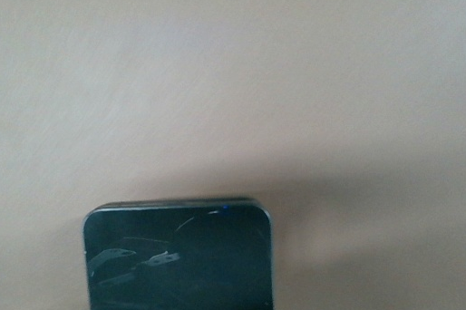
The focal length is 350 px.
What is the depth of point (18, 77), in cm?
17.0
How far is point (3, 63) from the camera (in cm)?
16.9
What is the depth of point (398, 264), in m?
0.180
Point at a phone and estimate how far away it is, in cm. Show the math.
Position in the image: (179, 268)
Edges: (90, 307), (272, 300)
Size in the image = √((272 − 90)² + (307 − 300)²) = 182 px
True size ≈ 7.2 cm
Depth = focal length × true size ÷ size in the image = 350 × 7.2 ÷ 182 = 13.8 cm
